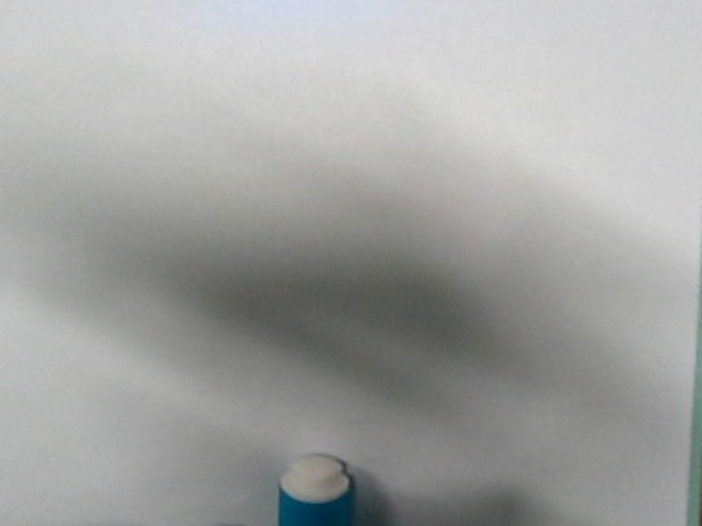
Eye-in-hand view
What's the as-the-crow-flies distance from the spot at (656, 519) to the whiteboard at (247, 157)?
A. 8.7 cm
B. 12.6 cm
B

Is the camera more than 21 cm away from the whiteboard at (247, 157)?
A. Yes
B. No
B

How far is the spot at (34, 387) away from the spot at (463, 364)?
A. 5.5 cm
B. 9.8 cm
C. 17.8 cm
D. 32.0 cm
B

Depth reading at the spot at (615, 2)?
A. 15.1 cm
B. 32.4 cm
A

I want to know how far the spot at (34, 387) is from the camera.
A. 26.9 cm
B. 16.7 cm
B

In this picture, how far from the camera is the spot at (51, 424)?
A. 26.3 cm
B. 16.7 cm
B

